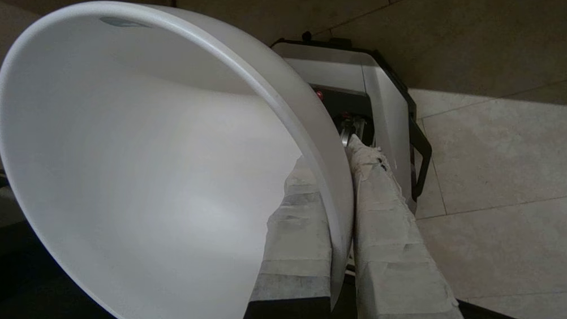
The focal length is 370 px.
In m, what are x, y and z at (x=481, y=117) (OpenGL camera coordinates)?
(0.554, 0.117, -0.986)

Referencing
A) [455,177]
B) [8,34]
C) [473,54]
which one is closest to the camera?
[8,34]

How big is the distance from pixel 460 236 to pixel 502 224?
0.128 meters

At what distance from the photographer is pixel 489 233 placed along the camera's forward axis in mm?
1083

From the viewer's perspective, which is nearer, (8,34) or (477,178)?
(8,34)

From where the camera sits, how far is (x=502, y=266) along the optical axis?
1101 mm

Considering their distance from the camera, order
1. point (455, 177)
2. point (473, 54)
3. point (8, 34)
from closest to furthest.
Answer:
point (8, 34)
point (473, 54)
point (455, 177)

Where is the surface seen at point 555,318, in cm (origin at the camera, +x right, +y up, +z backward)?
(88.3, -51.5, -109.1)

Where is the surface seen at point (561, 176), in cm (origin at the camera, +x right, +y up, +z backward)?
(77.3, -4.7, -95.0)

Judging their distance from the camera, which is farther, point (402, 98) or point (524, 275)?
point (524, 275)

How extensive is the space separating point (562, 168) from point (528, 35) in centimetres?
37.5

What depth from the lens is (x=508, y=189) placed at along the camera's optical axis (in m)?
1.018

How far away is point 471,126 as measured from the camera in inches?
39.45

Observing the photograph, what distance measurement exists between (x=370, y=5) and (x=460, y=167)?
535 millimetres

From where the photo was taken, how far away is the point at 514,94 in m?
0.932

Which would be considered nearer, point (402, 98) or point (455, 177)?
point (402, 98)

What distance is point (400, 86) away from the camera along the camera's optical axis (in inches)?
33.68

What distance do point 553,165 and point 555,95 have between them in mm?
194

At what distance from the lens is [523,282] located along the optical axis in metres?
1.091

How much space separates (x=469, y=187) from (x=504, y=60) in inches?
14.63

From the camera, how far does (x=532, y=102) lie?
0.921 metres

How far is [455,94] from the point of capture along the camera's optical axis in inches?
39.04

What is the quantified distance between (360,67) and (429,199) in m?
0.531
